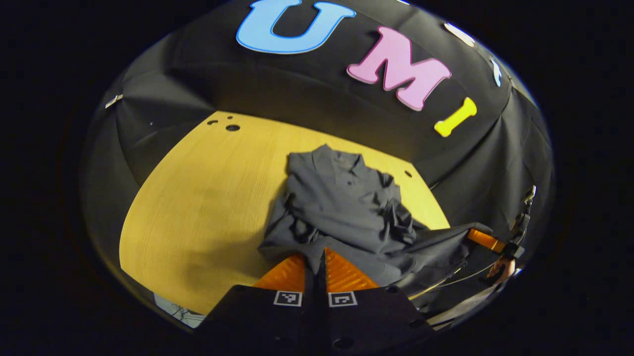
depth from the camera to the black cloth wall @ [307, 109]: 546 millimeters
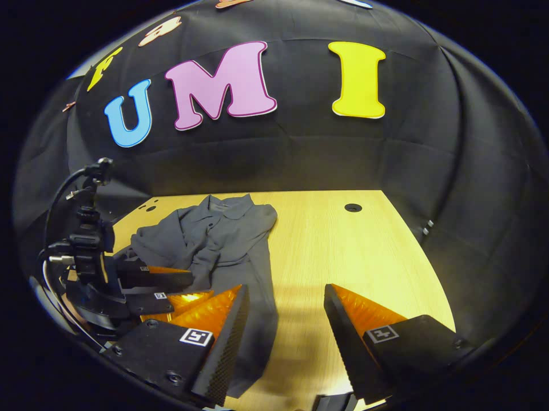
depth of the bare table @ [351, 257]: 344 millimeters
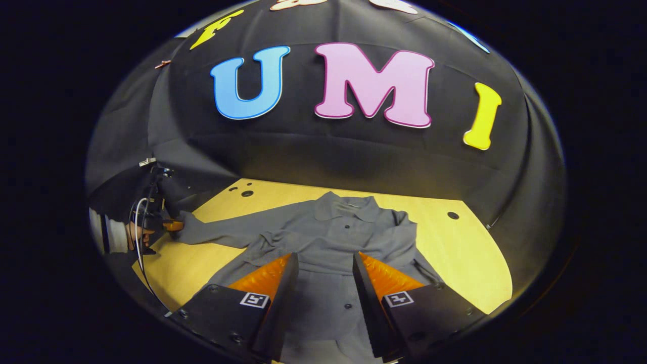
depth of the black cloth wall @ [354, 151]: 534 millimeters
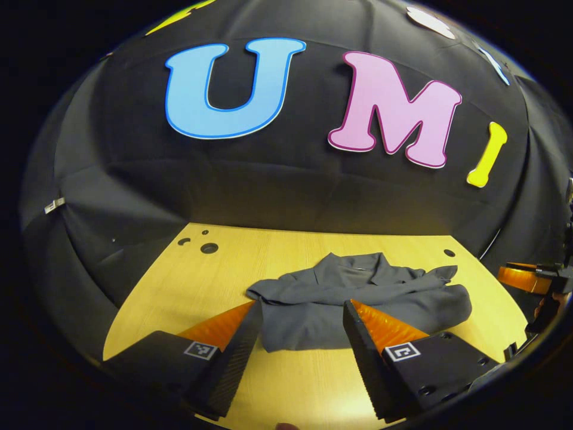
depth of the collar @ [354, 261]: 491 millimeters
